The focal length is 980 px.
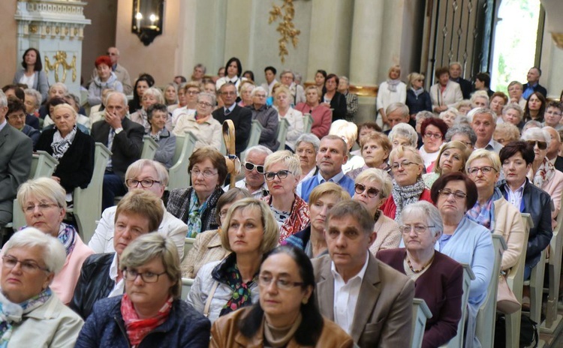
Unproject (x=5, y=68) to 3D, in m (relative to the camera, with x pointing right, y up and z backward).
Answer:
(-3.15, 1.20, -11.22)

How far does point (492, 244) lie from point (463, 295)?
0.55 metres

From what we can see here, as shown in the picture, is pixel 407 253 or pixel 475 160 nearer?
pixel 407 253

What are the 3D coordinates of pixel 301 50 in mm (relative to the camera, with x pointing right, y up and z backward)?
(297, 1844, -14680)

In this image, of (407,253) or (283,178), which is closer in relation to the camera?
(407,253)

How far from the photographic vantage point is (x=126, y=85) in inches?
517

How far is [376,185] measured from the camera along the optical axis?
5.14 meters

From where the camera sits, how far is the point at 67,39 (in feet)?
38.9

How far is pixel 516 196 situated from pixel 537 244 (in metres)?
0.34

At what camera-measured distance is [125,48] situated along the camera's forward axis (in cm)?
1446

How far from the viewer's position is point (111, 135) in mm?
8359

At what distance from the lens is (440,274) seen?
429cm

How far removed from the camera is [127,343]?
3.49m

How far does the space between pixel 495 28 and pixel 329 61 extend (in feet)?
11.6

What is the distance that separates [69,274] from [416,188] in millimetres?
2284

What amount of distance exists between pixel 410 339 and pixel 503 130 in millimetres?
4452

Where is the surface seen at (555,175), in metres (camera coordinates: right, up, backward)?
(1.99, -0.01, -7.12)

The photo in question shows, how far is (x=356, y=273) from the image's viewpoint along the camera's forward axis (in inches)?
150

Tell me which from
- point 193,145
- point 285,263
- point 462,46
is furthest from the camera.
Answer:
point 462,46

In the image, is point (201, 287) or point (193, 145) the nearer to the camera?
point (201, 287)

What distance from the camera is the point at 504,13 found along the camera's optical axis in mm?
17453

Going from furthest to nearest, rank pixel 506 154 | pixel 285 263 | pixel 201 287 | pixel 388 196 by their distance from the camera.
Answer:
pixel 506 154, pixel 388 196, pixel 201 287, pixel 285 263

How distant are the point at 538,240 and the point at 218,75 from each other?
28.2 feet
